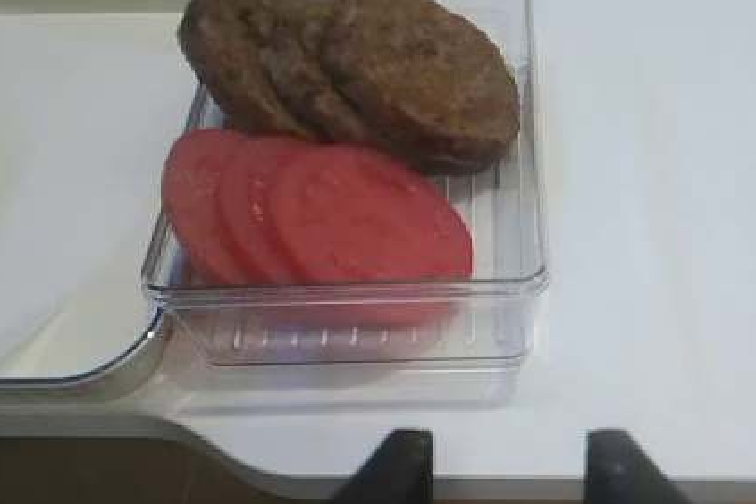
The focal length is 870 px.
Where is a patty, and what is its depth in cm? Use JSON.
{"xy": [420, 72], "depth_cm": 36.5}
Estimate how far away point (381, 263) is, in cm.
31.7
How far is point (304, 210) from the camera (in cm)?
31.1
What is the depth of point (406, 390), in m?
0.318
